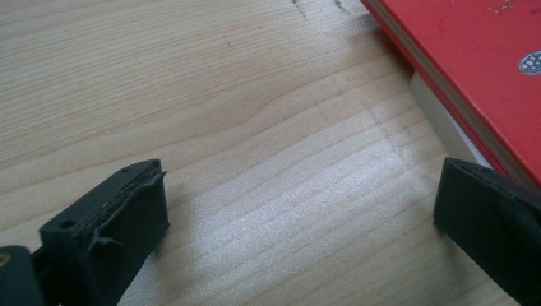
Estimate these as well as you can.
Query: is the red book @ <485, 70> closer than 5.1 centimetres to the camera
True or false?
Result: False
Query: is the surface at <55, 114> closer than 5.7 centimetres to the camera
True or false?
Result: False
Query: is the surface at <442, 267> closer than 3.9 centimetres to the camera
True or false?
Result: False
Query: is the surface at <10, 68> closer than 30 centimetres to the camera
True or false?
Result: True
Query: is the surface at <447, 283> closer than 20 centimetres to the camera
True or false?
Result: True
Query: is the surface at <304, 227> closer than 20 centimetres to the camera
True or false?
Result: True
